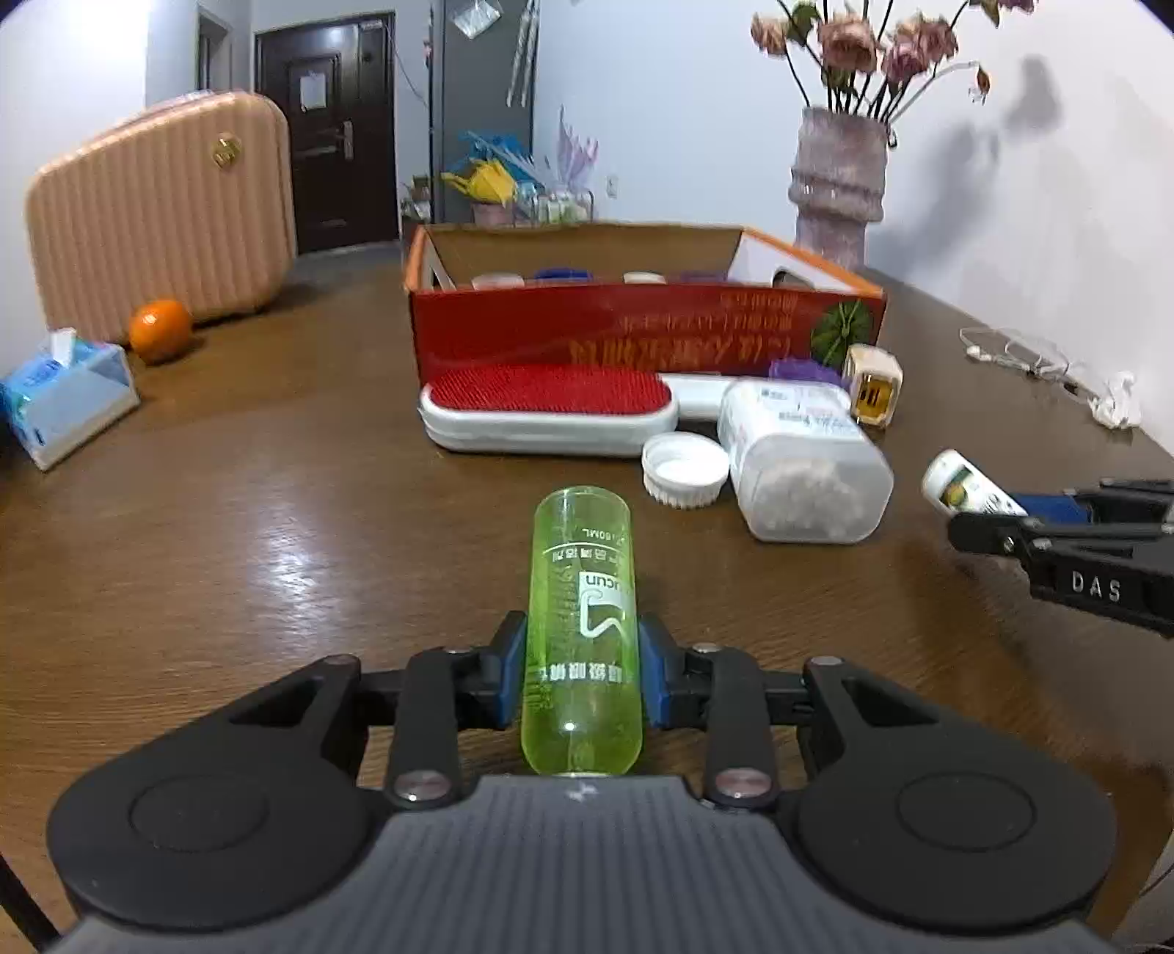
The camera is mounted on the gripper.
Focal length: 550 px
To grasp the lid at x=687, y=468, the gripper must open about 39 mm.
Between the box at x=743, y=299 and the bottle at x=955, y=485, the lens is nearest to the bottle.
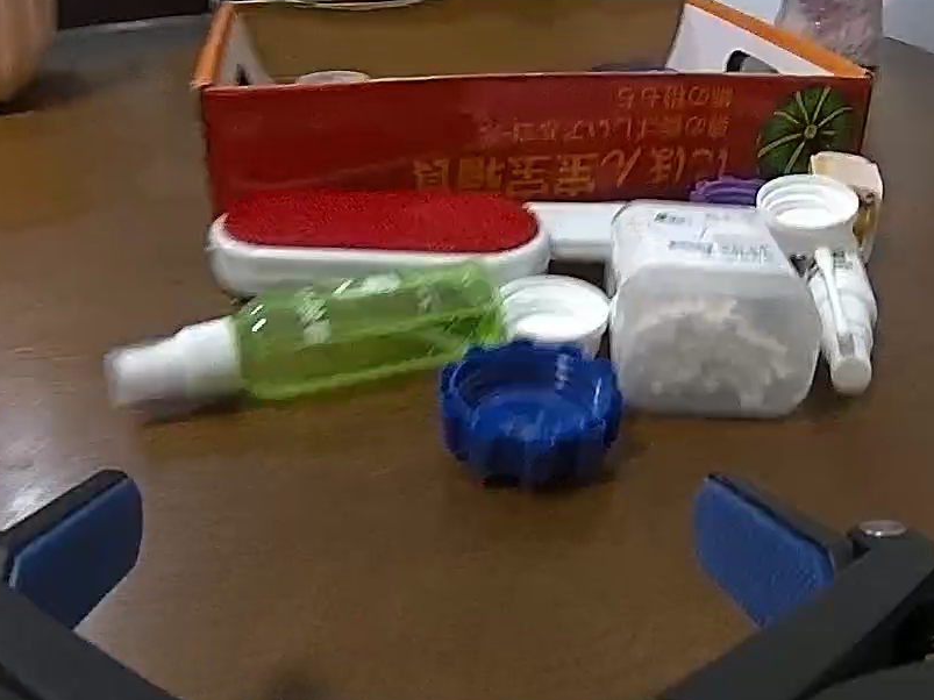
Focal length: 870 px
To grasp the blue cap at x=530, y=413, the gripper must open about 51 mm.
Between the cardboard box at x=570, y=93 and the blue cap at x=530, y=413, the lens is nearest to the blue cap.
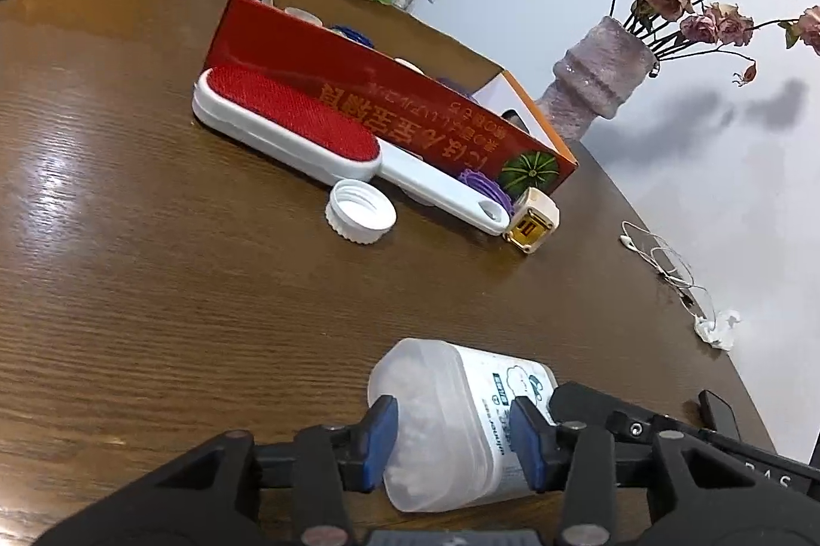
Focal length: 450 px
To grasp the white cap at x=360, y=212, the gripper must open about 40 mm.
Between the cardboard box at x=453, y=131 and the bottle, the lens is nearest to the bottle.
